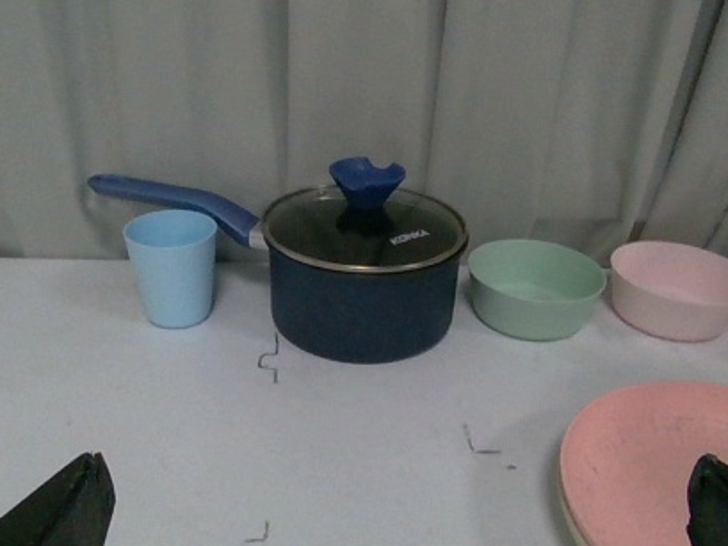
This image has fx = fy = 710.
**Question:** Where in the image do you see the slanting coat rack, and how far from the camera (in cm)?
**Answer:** I can't find the slanting coat rack in this picture.

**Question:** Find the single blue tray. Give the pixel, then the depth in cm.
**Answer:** I don't see any single blue tray in this image.

**Question:** Give a pixel on the pink plate, and its distance along the optical axis in cm.
**Answer:** (645, 488), 44.8 cm

**Question:** What distance is point (164, 280) from the camera at? Measure in cm.
**Answer:** Roughly 57.0 cm from the viewpoint.

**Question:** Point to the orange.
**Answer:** I don't see an orange.

**Question:** What's the distance between point (575, 317) and point (488, 417)? Measure in cm.
**Answer:** 13.9 cm

